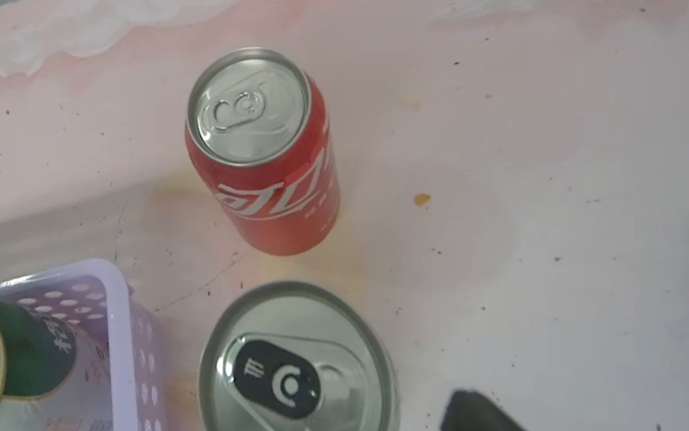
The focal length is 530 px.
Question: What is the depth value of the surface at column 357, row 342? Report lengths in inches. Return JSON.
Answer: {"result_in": 6.4}

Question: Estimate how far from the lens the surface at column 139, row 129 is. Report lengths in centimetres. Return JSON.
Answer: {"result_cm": 34.9}

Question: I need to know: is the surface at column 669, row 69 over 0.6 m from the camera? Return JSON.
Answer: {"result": false}

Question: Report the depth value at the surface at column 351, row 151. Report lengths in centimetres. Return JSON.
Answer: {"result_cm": 33.7}

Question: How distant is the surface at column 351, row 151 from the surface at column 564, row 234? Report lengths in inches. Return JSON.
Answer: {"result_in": 4.5}

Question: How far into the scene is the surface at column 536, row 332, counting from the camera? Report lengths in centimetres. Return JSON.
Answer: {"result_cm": 30.5}

